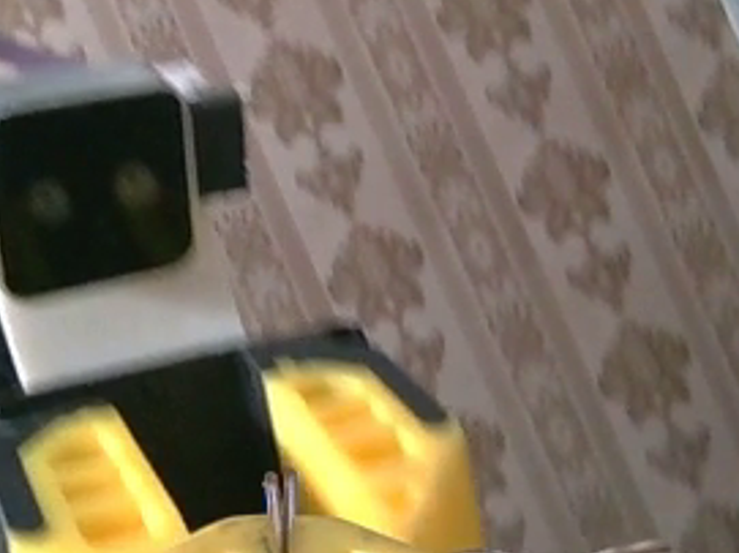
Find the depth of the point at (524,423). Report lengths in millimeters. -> 744 mm
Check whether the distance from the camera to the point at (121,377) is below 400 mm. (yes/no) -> yes
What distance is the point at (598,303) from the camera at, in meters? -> 0.747 m
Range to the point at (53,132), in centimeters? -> 19.8 cm
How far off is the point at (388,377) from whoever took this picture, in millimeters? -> 212 mm
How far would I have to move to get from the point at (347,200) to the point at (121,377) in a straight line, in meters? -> 0.503 m
